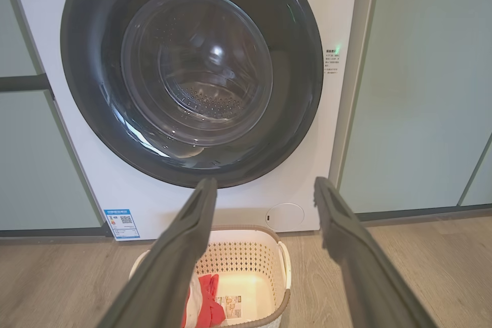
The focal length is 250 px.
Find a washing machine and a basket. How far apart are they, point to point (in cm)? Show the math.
Washing machine: pixel (194, 64), depth ≈ 49.3 cm
Basket: pixel (246, 255), depth ≈ 61.4 cm
Gap across the image ≈ 43.7 cm
Depth gap = 61.4 - 49.3 = 12.1 cm
Total distance = √(gap across the image² + depth gap²) = √(43.7² + 12.1²) = 45.3 cm
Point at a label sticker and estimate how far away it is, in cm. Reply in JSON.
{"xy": [119, 217], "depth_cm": 65.2}
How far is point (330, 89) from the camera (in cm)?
52.8
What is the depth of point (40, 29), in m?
0.42
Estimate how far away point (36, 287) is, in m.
0.60
